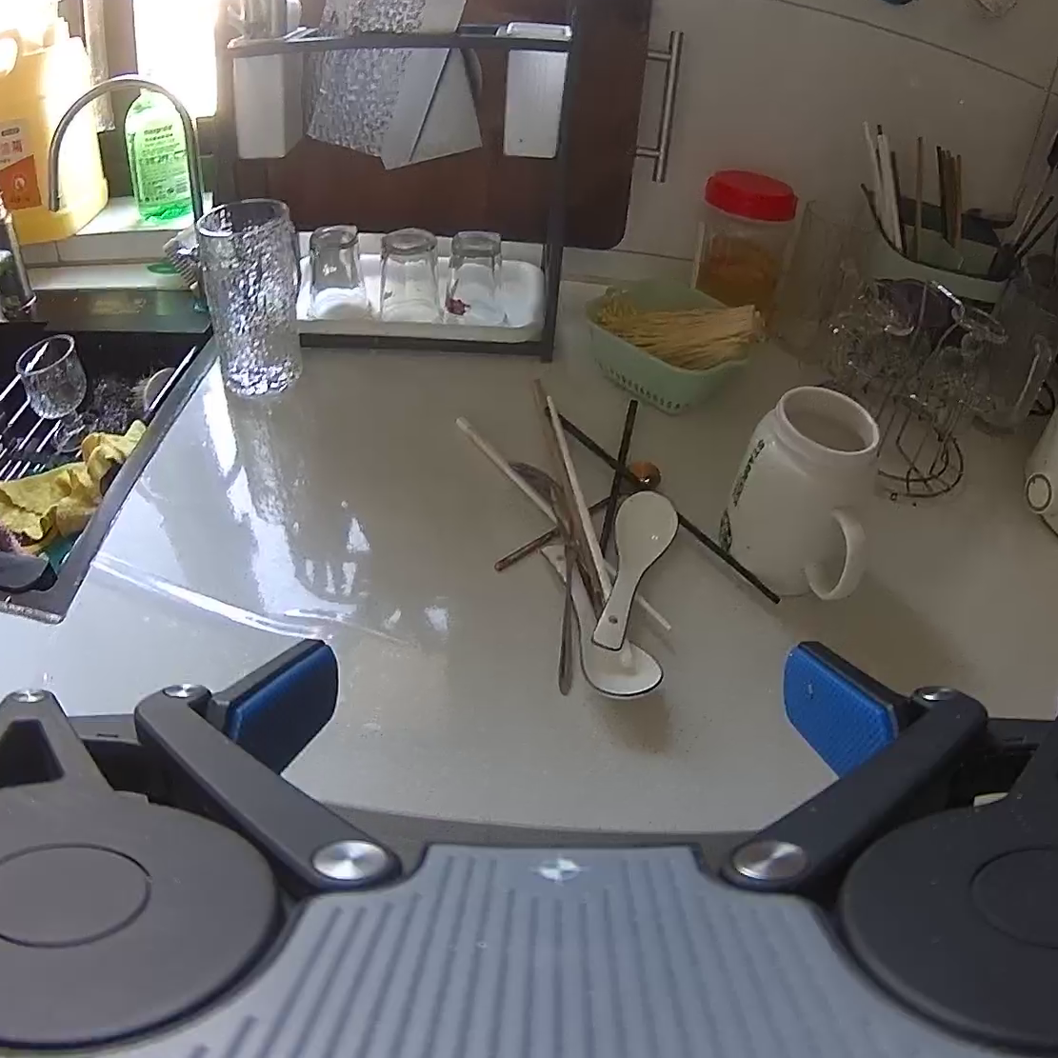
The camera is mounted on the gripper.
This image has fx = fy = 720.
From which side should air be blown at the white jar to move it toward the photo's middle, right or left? Right.
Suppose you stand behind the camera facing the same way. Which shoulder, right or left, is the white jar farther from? Left.
